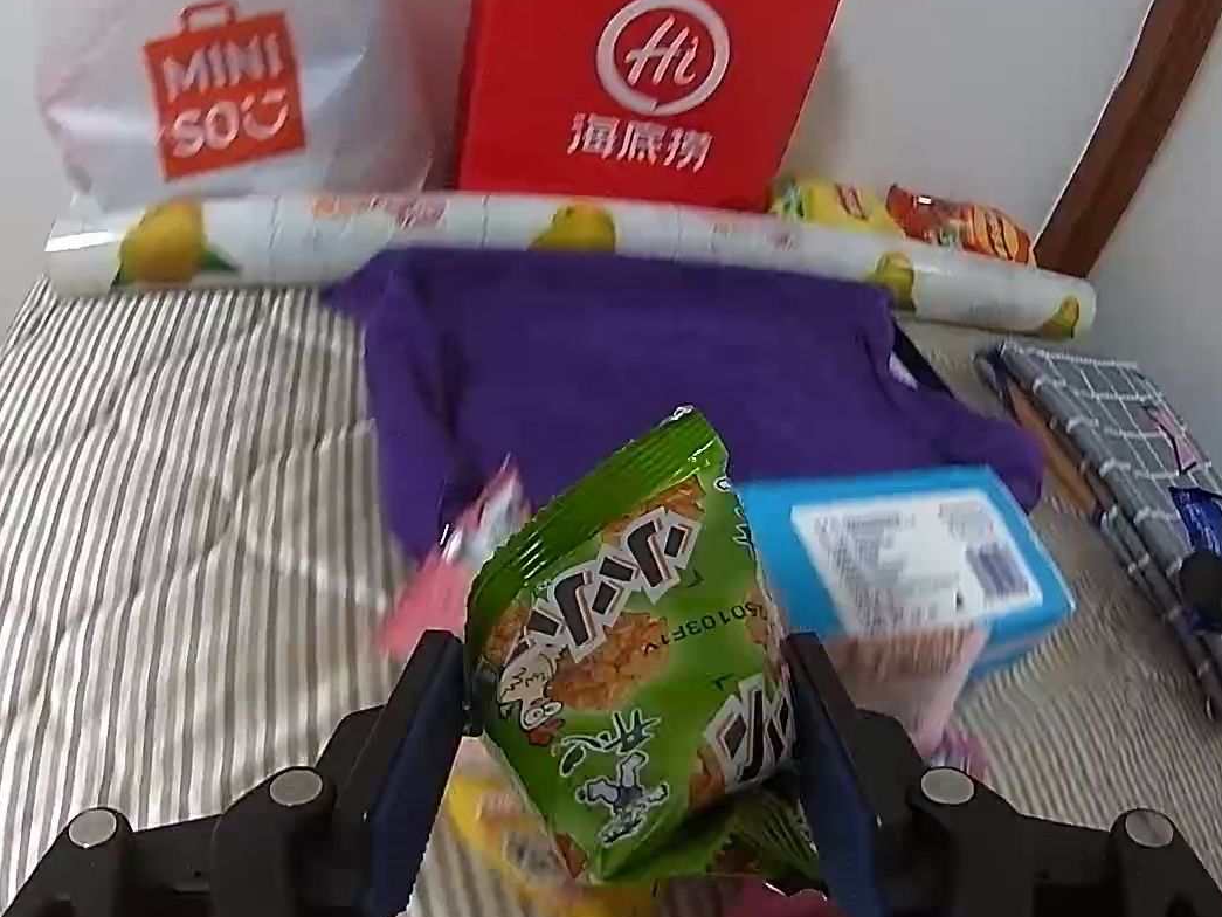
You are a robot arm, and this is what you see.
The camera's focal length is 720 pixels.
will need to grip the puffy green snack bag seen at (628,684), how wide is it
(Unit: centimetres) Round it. 5 centimetres.
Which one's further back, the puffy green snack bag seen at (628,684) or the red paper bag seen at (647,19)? The red paper bag.
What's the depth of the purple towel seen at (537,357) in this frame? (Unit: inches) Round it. 15 inches.
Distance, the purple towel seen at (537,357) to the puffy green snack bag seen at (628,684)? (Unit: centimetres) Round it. 32 centimetres.
